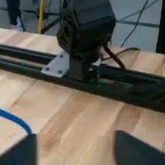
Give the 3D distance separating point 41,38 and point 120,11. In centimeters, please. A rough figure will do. 210 cm
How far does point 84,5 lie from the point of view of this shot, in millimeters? 405 mm
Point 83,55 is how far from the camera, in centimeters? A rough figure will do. 46 cm
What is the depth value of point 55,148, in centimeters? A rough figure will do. 38 cm
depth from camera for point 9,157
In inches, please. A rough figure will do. 3 in
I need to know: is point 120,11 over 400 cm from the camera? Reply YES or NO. NO
